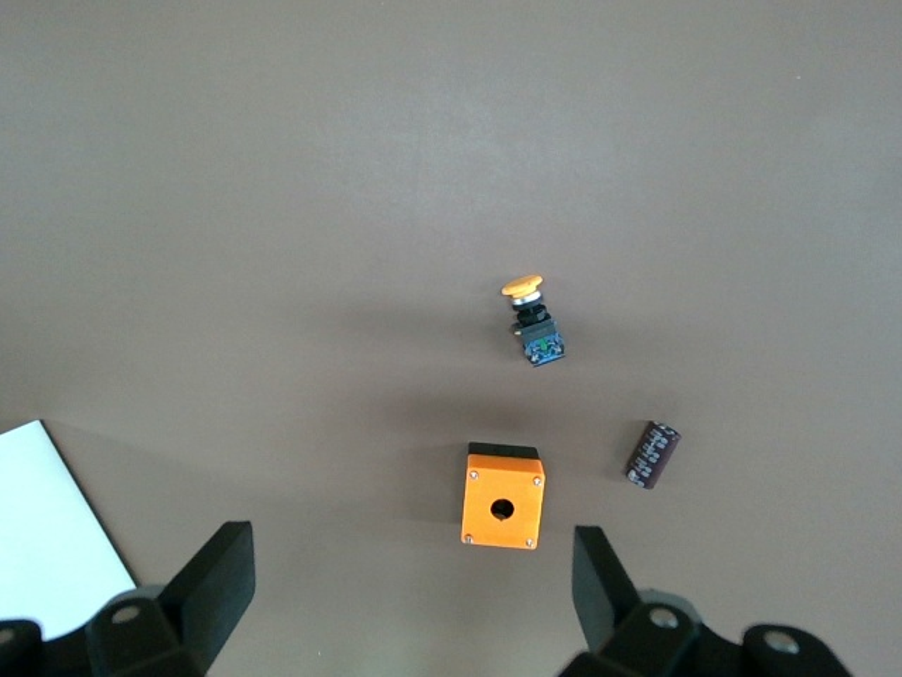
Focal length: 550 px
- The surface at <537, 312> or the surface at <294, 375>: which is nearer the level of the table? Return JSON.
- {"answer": "surface at <294, 375>"}
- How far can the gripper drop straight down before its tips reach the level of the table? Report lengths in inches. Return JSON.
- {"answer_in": 15.0}
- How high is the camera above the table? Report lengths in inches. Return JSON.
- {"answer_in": 20.8}
